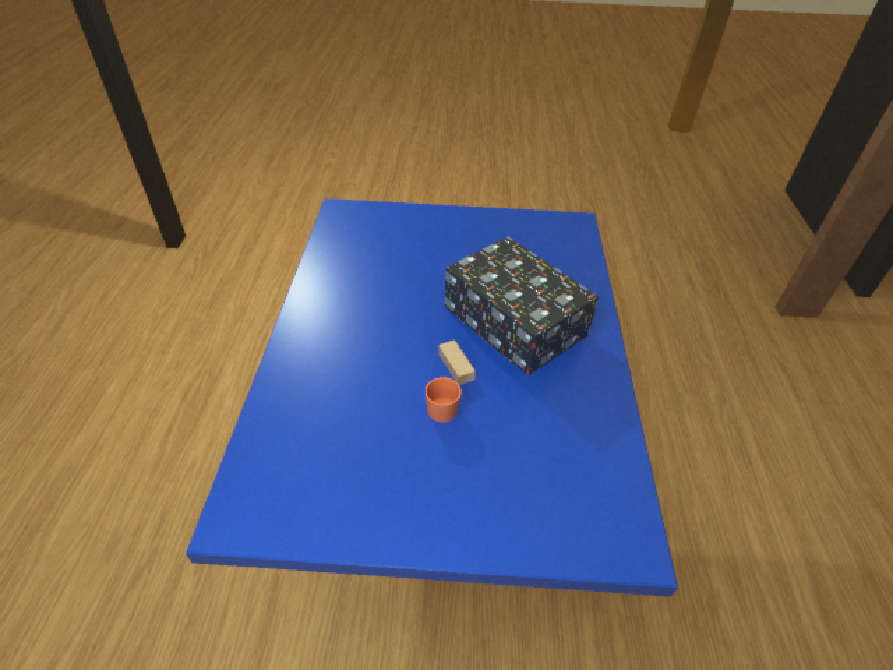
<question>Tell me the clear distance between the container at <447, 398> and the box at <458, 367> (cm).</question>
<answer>2.8</answer>
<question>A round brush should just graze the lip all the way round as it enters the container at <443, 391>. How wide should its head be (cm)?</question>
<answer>4.7</answer>
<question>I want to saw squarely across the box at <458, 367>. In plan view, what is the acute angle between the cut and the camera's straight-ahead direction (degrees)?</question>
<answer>65</answer>
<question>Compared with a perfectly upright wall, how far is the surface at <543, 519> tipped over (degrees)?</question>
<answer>90</answer>
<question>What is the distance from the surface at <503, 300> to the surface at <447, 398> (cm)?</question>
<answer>17.2</answer>
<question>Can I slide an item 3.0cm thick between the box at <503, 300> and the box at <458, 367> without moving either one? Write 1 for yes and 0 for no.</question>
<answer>1</answer>
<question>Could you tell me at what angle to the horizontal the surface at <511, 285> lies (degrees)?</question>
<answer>0</answer>
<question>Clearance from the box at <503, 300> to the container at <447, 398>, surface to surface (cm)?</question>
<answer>11.9</answer>
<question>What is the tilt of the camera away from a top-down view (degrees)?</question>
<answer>45</answer>
